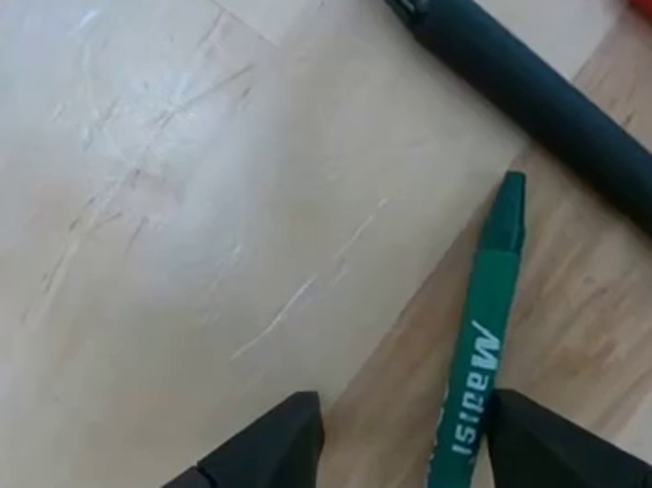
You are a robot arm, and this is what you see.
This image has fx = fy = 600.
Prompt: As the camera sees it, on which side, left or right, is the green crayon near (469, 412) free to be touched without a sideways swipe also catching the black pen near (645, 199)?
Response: left

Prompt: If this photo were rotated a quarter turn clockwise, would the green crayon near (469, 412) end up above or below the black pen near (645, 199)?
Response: above

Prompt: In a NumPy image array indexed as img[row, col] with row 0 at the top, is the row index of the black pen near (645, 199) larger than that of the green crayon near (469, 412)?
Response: no

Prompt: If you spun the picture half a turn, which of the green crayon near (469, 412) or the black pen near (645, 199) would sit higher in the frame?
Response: the green crayon

